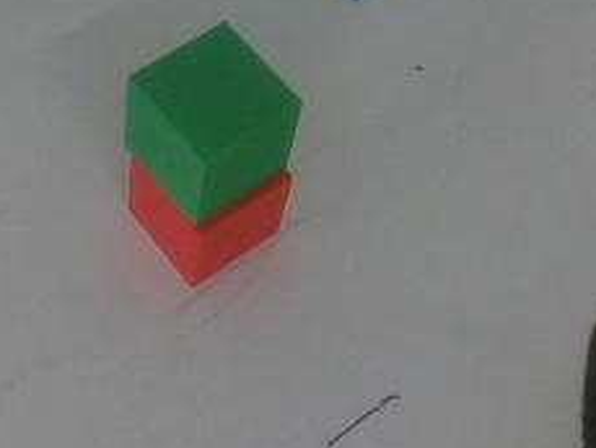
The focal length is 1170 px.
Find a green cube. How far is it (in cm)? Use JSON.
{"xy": [211, 102], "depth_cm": 45.2}
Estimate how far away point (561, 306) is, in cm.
53.0
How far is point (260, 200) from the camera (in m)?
0.498
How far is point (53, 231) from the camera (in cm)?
54.3
